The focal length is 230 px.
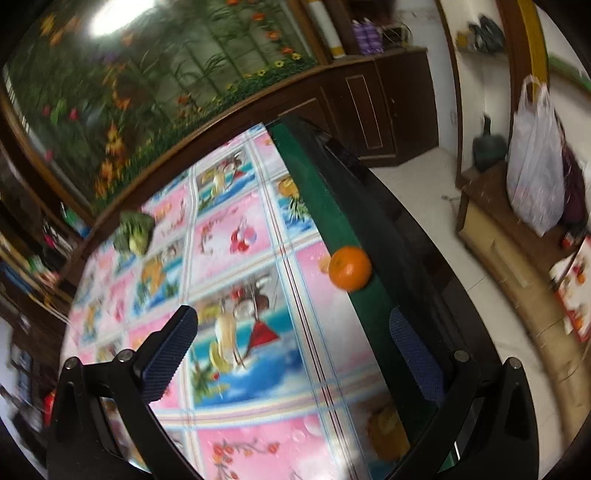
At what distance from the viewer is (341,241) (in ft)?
0.709

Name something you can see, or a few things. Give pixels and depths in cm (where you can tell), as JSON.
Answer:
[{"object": "single orange", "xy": [349, 268], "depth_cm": 16.4}, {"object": "white plastic bag", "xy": [536, 166]}, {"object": "green border strip", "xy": [314, 177], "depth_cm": 29.7}]

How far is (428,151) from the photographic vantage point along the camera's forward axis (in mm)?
1228

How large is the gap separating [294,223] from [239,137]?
0.293 meters

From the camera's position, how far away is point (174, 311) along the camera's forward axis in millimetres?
254

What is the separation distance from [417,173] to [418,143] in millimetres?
216

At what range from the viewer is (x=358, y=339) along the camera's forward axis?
15.4cm

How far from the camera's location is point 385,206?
219 mm

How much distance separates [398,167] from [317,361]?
1.389m

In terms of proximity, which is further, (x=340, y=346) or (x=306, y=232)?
(x=306, y=232)

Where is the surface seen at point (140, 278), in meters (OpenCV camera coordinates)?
(-0.276, 0.063, 0.341)

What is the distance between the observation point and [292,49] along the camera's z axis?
87.2 cm

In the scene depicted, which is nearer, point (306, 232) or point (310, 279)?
point (310, 279)

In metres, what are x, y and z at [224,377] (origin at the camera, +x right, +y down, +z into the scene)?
(-0.063, 0.122, 0.175)

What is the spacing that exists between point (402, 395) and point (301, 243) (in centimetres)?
17.1

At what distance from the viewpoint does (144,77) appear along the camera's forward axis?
753mm

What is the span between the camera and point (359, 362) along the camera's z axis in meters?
0.143

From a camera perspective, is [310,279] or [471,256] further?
[471,256]
